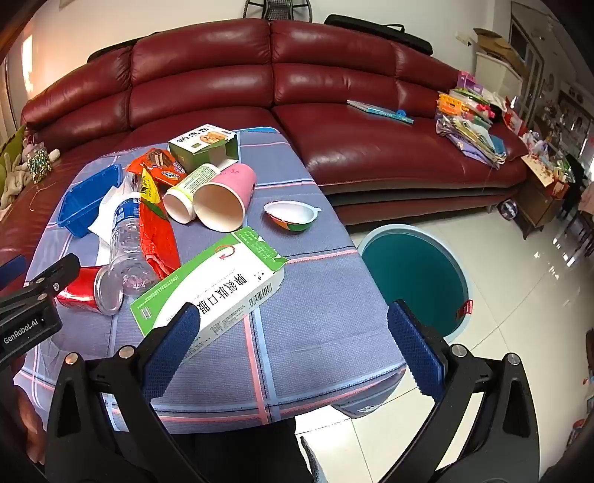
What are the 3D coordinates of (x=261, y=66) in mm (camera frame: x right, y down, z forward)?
(-151, -828, 856)

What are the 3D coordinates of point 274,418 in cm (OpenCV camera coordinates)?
(-1.7, 15.7, 15.6)

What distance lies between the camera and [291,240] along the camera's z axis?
29.0 cm

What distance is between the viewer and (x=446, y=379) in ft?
0.181

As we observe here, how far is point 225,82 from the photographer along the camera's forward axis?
2.703 ft

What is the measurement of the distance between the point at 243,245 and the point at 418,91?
56.95 inches

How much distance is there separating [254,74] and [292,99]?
0.222 meters

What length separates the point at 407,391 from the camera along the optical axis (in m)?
0.542

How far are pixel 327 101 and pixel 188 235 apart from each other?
3.241 ft

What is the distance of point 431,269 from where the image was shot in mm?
399

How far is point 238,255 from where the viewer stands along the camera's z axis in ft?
0.759

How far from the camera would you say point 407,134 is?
765 mm

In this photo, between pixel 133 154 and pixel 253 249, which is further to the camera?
pixel 133 154

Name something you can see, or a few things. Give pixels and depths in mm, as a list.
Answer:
- teal trash bin (415, 275): 433 mm
- green-and-white medicine box (211, 290): 202 mm
- small bowl-shaped lid (293, 215): 297 mm
- red leather sofa (334, 123): 749 mm

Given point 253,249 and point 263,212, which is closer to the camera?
point 253,249

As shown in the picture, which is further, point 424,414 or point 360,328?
point 424,414

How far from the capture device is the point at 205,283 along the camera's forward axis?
0.207 meters

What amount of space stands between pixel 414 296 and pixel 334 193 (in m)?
0.376
